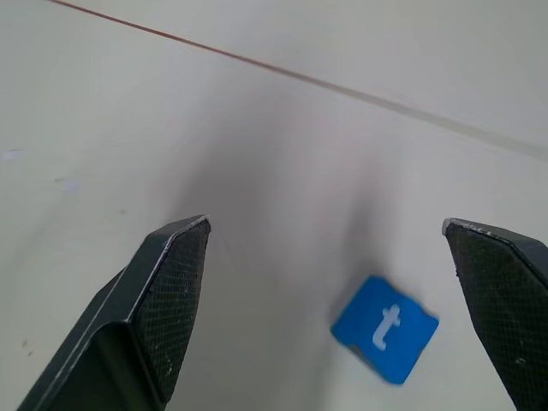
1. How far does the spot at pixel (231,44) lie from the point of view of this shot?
17.7 centimetres
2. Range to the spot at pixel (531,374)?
6.4 centimetres
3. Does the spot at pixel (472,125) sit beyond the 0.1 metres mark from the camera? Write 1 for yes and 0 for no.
1
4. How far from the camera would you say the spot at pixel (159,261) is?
6.8 centimetres
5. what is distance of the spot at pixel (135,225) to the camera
13.4 centimetres
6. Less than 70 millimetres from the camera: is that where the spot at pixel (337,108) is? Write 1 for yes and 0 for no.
0
